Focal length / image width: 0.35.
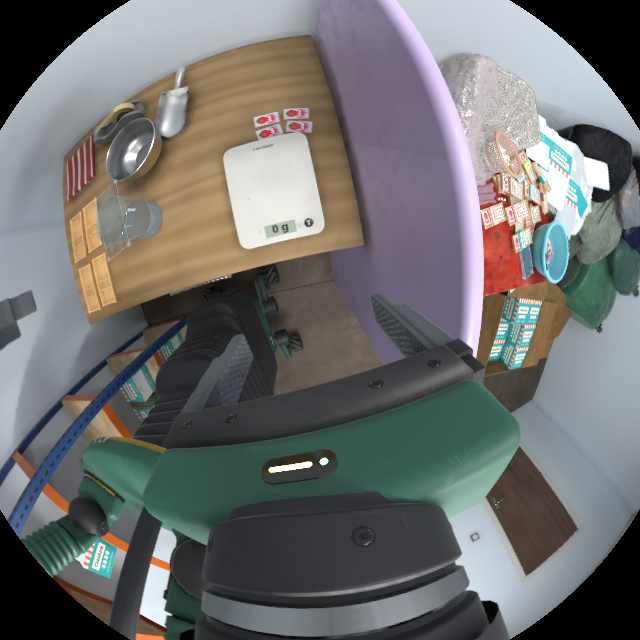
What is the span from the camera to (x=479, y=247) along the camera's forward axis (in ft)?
0.484

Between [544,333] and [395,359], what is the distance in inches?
61.85

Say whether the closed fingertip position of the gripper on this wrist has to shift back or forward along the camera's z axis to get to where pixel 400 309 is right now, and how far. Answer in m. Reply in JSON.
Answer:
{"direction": "back", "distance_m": 0.049}

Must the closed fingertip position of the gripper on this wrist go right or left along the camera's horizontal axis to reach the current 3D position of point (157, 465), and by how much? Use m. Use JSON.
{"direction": "left", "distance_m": 0.045}

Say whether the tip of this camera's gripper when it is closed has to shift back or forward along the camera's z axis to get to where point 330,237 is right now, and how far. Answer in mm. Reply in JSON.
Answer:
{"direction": "forward", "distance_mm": 241}

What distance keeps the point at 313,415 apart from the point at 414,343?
0.227 feet

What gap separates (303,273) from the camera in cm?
133.4

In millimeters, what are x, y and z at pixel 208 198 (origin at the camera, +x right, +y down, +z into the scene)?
(-230, -250, 375)

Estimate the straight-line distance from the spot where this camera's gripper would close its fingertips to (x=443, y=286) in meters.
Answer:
0.140

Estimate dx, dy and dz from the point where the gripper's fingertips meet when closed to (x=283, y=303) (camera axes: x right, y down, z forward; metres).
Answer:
(-0.220, -0.110, 1.206)

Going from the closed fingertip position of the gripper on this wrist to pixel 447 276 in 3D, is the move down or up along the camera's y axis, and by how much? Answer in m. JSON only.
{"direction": "up", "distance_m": 0.048}

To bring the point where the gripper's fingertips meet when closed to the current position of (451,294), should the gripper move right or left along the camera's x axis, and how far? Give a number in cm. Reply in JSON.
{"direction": "right", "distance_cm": 13.5}

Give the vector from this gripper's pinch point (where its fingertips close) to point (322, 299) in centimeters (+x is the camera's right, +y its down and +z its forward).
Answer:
(2.4, -13.5, 121.5)

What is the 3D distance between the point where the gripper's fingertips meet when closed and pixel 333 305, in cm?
124.2

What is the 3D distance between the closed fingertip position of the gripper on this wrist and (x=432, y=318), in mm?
150

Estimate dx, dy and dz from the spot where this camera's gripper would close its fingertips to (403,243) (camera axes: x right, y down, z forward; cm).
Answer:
(12.0, -10.8, 8.6)

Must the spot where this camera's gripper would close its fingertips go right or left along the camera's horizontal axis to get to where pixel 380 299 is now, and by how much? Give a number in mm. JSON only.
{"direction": "right", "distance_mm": 54}

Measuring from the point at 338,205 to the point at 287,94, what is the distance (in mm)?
293

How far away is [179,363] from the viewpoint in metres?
0.536

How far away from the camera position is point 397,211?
0.853 ft
